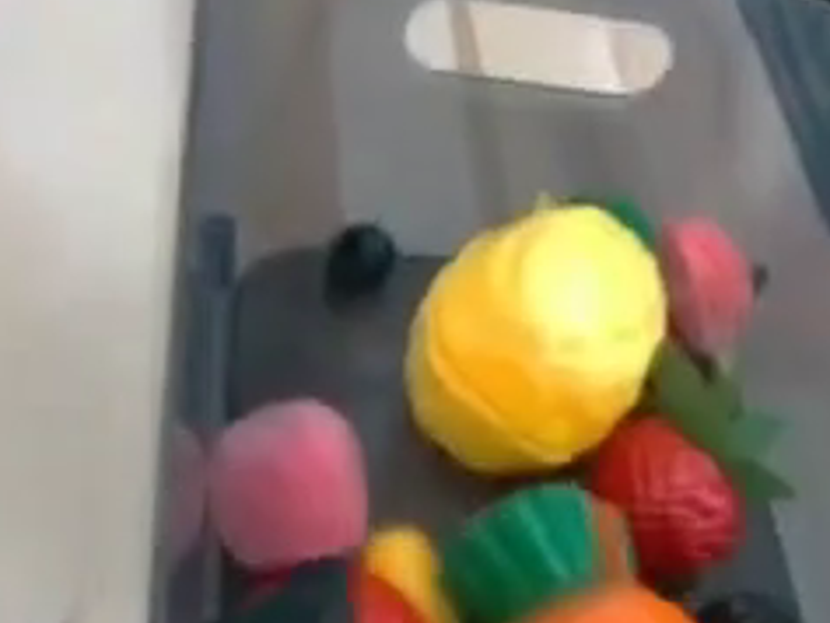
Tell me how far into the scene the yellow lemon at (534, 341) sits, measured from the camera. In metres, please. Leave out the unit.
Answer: 0.208
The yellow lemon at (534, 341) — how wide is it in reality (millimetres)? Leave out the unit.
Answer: 56
